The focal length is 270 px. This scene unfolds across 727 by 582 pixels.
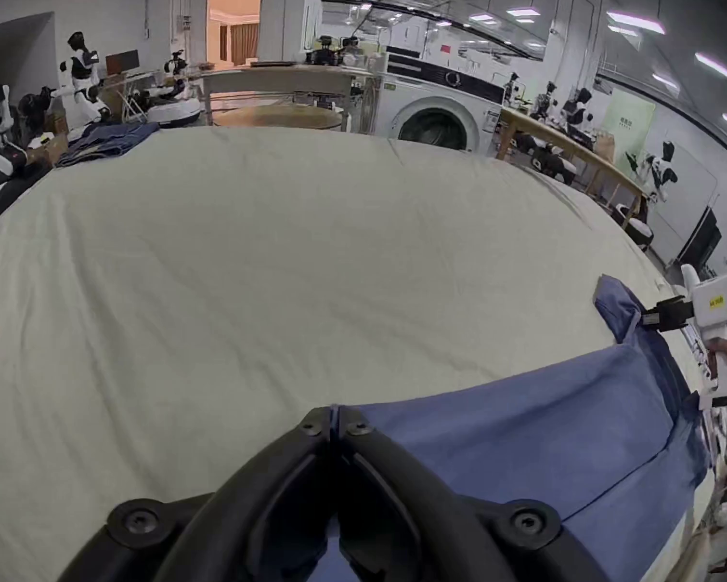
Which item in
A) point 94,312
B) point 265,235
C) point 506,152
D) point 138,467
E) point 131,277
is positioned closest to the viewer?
point 138,467

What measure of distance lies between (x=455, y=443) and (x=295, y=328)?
155 mm

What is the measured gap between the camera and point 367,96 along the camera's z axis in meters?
1.098

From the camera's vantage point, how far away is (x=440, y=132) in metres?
1.154

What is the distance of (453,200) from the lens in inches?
18.91

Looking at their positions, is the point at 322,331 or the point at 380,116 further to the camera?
the point at 380,116

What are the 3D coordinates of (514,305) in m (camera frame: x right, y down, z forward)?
(0.187, 0.017, 0.309)

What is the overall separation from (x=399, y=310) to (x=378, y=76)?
3.871 feet

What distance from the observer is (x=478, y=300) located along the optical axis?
30.0 cm

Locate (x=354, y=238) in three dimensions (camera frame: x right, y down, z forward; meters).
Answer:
(-0.011, -0.065, 0.334)

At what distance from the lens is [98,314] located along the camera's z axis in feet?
0.590

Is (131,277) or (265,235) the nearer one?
(131,277)

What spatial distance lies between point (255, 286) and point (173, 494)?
0.193 meters

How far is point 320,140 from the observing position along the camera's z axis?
616 mm

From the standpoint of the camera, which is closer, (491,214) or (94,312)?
(94,312)

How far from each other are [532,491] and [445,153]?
81.5 cm

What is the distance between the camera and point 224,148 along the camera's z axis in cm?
50.1

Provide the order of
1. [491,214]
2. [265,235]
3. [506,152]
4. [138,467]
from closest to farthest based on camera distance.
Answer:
1. [138,467]
2. [265,235]
3. [491,214]
4. [506,152]

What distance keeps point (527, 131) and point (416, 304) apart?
140.8 centimetres

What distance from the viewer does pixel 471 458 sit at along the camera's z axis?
0.505 feet

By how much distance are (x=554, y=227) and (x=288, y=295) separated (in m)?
0.584

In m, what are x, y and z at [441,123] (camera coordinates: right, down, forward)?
(0.389, -0.783, 1.114)

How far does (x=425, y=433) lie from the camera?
0.506ft
